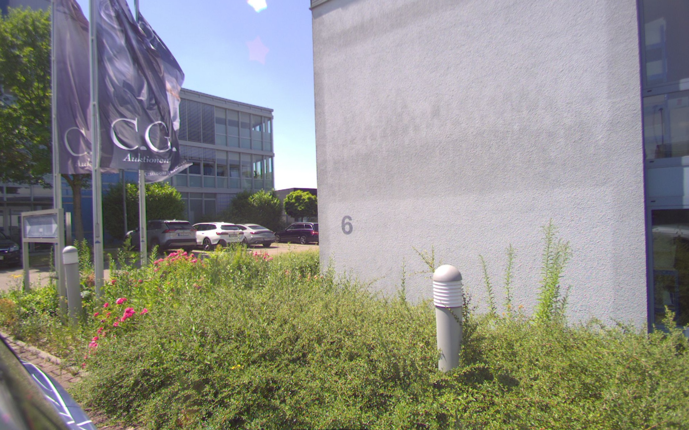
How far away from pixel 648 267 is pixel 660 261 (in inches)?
10.3

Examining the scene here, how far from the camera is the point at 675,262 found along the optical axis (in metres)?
5.16

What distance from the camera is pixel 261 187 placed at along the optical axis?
110ft

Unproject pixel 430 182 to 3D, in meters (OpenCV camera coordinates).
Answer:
(1.67, -0.55, 6.52)

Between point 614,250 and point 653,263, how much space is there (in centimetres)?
44

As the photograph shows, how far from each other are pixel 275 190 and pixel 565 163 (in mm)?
26228

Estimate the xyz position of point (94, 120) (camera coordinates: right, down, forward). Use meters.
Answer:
(-3.71, -1.37, 5.43)

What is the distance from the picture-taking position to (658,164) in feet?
15.7

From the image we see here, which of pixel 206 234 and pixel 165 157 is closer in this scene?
pixel 165 157

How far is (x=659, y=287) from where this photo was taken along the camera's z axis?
15.6 ft

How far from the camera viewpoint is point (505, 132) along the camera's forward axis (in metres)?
5.75

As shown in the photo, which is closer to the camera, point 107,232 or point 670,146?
point 670,146

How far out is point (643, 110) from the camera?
4.75 meters

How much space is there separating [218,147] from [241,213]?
20.7ft

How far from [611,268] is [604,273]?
0.11 metres

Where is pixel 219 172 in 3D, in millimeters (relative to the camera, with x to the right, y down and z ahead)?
(-11956, -4037, 35831)

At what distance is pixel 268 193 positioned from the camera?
3363 cm

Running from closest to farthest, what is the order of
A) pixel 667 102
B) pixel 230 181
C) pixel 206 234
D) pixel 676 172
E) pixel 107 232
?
pixel 676 172
pixel 667 102
pixel 206 234
pixel 107 232
pixel 230 181

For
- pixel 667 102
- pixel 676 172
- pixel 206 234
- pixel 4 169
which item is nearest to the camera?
pixel 676 172

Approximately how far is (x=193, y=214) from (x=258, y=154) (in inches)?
319

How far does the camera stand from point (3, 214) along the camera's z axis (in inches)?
915

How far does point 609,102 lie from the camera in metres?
4.99

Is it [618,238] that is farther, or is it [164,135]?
[164,135]
